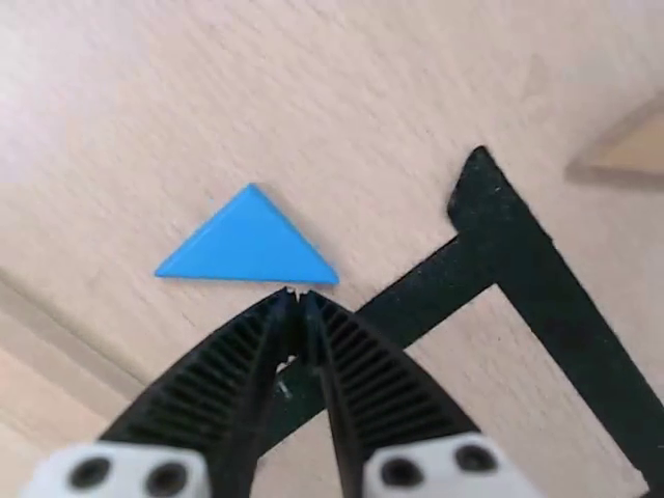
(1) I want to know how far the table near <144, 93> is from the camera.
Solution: 11.8 cm
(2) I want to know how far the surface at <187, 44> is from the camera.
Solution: 11.6 cm
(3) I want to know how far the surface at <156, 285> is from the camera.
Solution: 13.1 cm
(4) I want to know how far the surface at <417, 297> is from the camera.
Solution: 13.5 cm
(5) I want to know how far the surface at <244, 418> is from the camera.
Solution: 9.2 cm
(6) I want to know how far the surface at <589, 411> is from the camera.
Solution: 15.1 cm
